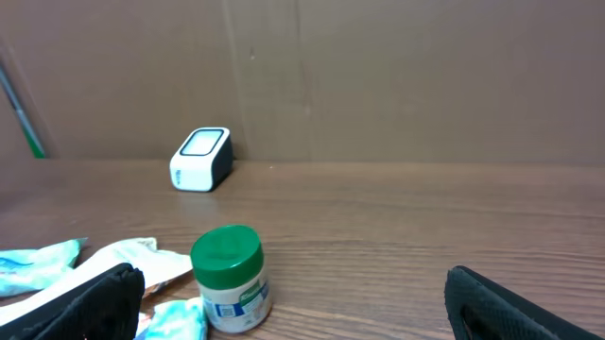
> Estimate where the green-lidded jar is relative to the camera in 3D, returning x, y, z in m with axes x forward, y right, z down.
0.263, -0.058, 0.094
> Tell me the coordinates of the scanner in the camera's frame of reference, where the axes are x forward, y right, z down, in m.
0.558, -0.180, -0.016
